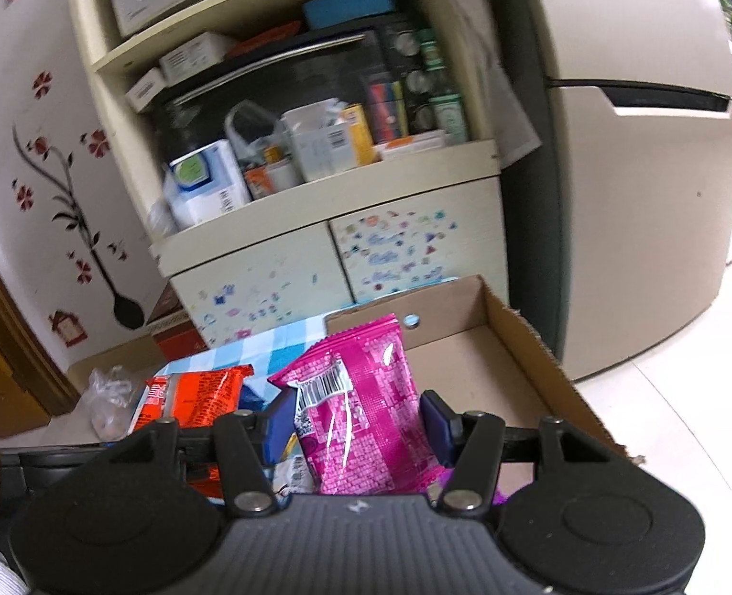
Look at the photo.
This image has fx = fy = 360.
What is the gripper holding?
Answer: A pink packet
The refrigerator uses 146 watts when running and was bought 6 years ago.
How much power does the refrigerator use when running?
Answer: The refrigerator uses 146 watts when running.
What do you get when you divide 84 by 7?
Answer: 12
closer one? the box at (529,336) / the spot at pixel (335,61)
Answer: the box at (529,336)
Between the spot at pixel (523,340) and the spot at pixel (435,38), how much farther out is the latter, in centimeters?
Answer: 10.5cm
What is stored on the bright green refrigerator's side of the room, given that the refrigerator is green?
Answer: The refrigerator isn't green; it is a light grey or beige colour with a dark side.
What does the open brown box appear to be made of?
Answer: Cardboard
